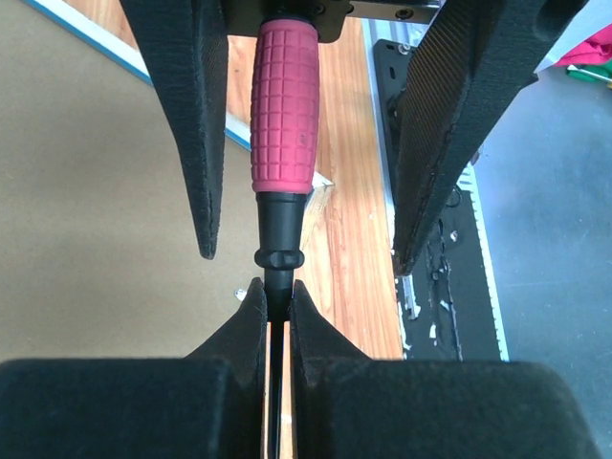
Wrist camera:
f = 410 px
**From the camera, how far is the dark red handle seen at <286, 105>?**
The distance from the camera to the dark red handle seen at <286, 105> is 122 mm.

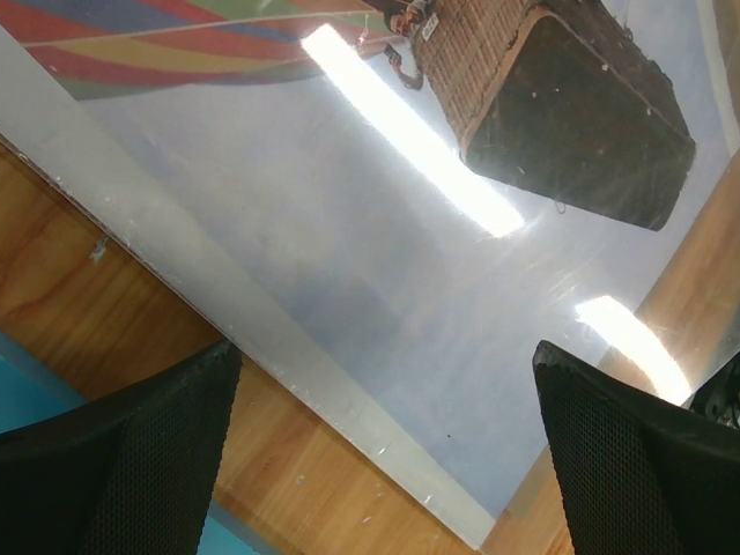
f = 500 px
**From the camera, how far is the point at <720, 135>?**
The distance from the camera to the point at <720, 135> is 300 mm.

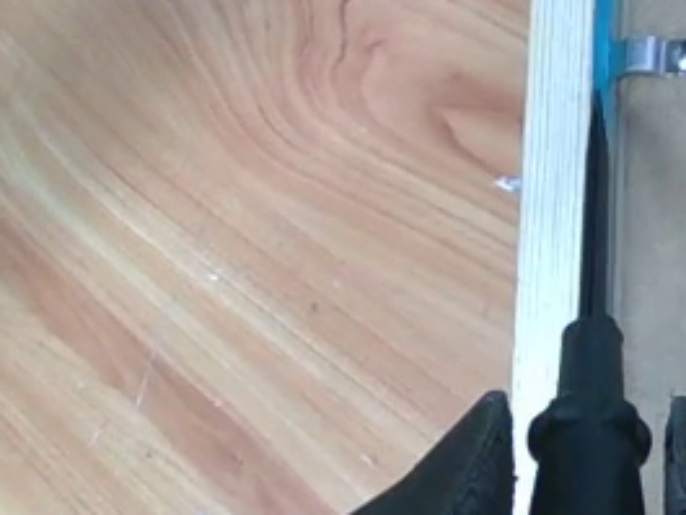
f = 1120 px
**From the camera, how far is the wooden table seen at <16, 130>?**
The distance from the camera to the wooden table seen at <16, 130> is 334 mm.

